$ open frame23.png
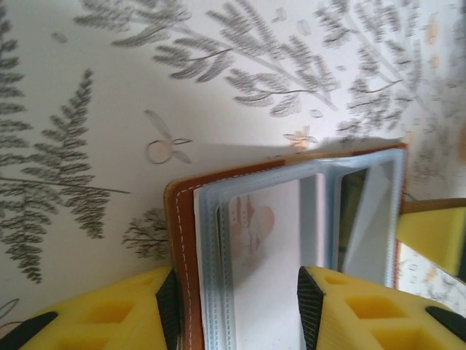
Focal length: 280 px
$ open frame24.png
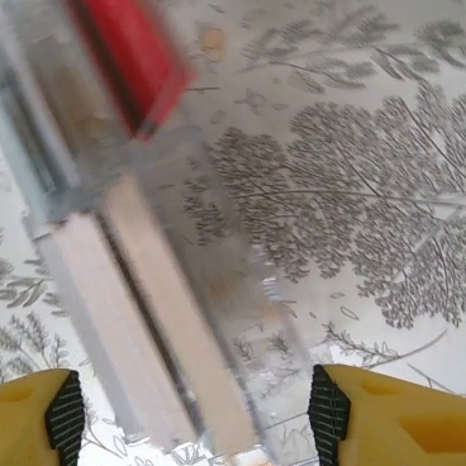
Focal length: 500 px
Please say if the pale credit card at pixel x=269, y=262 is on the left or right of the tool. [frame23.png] right
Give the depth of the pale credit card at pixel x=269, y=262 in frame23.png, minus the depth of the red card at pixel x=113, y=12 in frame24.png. -2.6 cm
